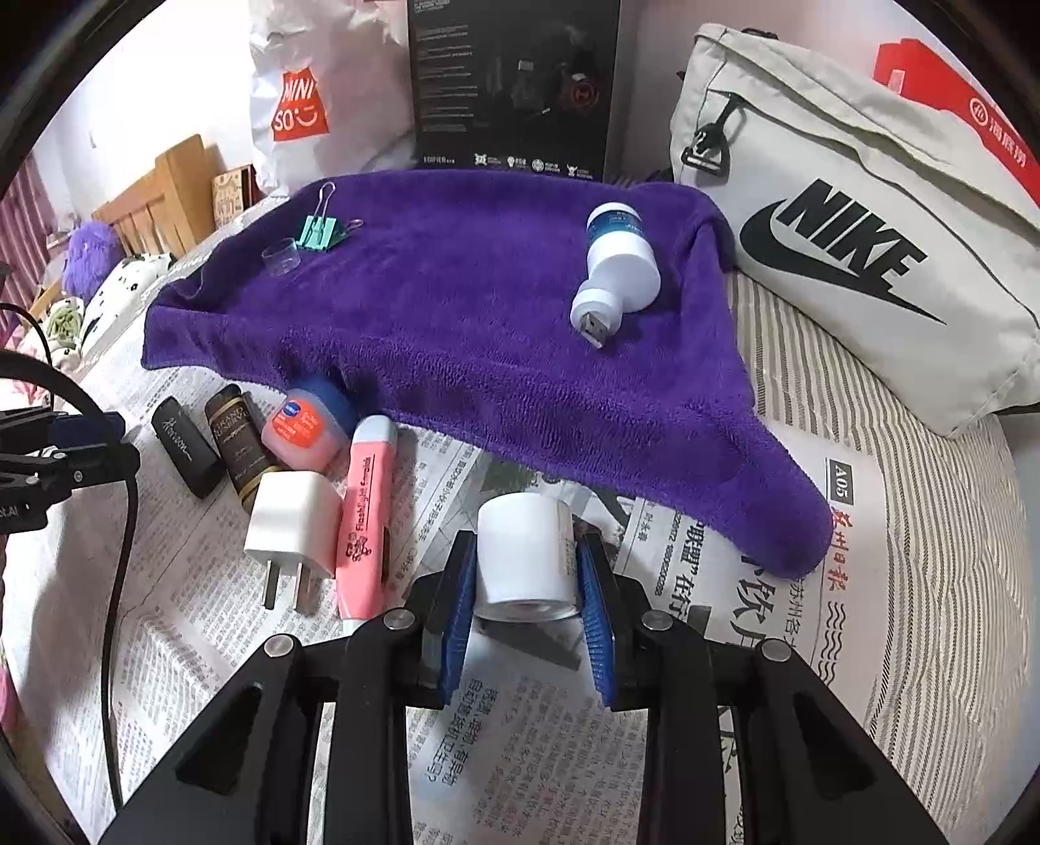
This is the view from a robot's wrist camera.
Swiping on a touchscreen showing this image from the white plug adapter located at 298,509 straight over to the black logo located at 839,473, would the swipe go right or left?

Right

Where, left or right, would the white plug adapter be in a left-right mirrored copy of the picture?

Right

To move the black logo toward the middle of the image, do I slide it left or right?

Left

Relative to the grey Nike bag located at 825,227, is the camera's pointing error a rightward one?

No

